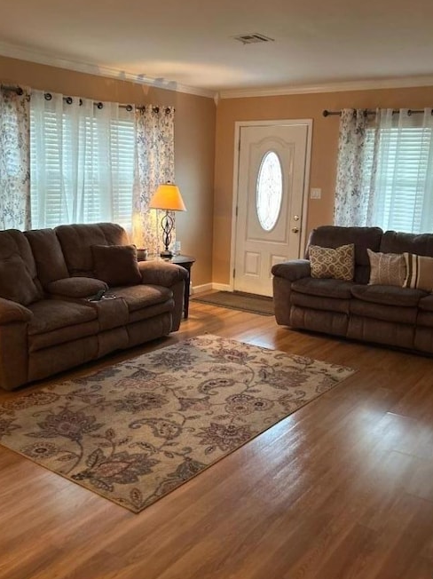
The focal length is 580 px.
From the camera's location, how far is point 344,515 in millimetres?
2615

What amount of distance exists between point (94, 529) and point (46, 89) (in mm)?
3977

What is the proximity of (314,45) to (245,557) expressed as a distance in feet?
11.7

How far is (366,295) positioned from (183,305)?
1.73 m

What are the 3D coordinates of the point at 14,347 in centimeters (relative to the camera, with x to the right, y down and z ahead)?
(-133, 38, 380)

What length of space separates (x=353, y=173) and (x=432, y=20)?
8.44 feet

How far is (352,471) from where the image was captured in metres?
3.01

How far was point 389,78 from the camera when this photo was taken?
5.70 m

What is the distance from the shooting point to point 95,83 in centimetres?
556

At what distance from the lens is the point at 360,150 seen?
598 cm

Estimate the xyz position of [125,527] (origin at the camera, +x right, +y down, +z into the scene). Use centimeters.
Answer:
(-39, 102, 247)

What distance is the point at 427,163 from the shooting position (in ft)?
18.4

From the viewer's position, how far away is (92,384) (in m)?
4.05

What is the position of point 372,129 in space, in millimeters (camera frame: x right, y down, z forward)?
(1607, -1653, 5926)

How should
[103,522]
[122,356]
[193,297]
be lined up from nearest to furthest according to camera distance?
1. [103,522]
2. [122,356]
3. [193,297]

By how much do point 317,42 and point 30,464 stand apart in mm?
3405

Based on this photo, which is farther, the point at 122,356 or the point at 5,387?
the point at 122,356

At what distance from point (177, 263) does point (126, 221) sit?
85cm

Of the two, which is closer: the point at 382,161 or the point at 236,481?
the point at 236,481

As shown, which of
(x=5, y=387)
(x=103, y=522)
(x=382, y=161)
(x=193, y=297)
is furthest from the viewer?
(x=193, y=297)

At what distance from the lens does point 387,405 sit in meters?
3.89

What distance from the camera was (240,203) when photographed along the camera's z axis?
711cm

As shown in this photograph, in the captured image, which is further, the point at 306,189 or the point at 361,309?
the point at 306,189
